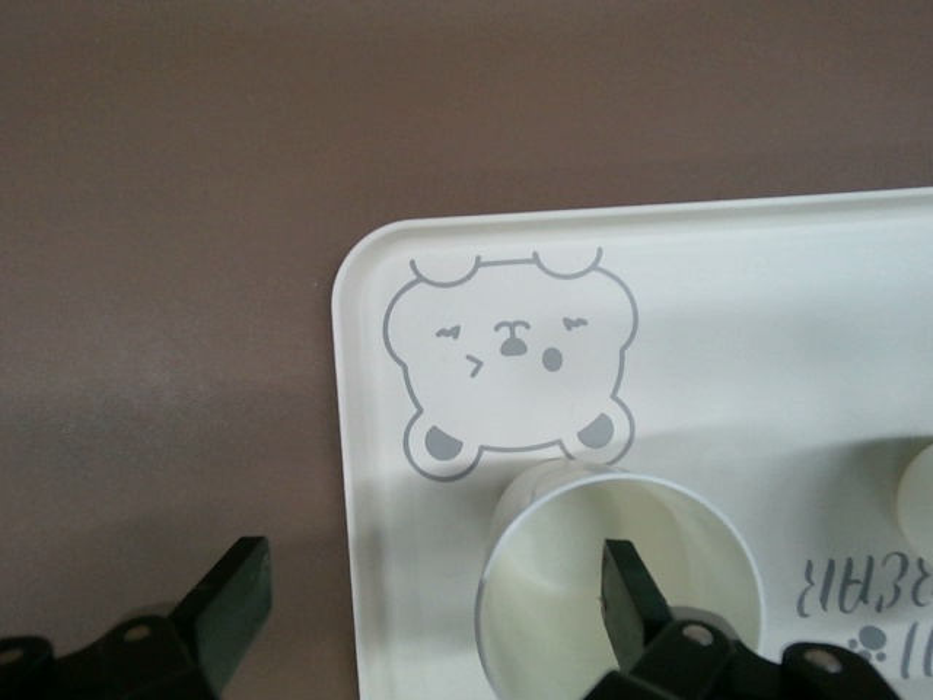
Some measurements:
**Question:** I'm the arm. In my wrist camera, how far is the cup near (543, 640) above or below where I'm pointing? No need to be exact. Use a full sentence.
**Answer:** For the arm to point straight at the cup near (543, 640), its up/down shift in the gripper's own frame is 5 cm down.

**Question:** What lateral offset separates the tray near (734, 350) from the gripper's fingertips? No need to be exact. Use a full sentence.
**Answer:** The arm's lateral step to align the jaws with the tray is 12 cm right.

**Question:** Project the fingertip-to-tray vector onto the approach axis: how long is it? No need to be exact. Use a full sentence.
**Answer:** Counting only the direction the gripper points, the tray is ahead of the jaw tips by 7 cm.

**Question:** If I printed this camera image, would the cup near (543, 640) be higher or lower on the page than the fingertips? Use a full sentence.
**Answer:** The cup near (543, 640) is lower in the camera image.

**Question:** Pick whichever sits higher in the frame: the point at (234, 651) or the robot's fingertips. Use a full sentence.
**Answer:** The robot's fingertips are higher in the frame.

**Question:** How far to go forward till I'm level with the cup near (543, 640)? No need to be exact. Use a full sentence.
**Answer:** The axial distance from the jaws to the cup near (543, 640) is 4 cm.

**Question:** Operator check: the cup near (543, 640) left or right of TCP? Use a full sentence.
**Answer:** In the photo, the cup near (543, 640) is found to the right of the gripper.

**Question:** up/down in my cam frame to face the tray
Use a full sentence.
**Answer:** To be aimed dead at the tray, I should move in my camera view up.

